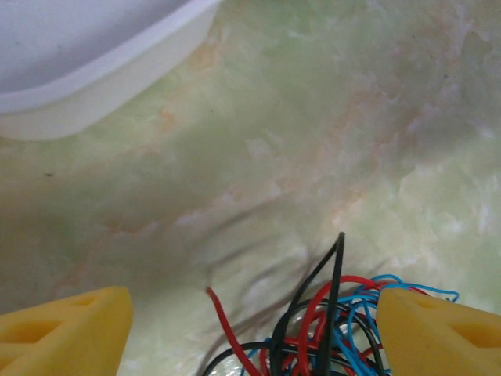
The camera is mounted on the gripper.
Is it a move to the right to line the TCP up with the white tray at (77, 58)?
No.
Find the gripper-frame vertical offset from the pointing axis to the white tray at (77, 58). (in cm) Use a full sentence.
In the end effector's frame, the vertical correction needed to align with the white tray at (77, 58) is 5.4 cm up.
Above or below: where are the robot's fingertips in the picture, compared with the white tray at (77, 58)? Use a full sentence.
In the picture, the robot's fingertips are below the white tray at (77, 58).
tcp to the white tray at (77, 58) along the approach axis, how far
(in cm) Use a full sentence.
For the fingertips to be even with the white tray at (77, 58), the arm must advance 10.2 cm.
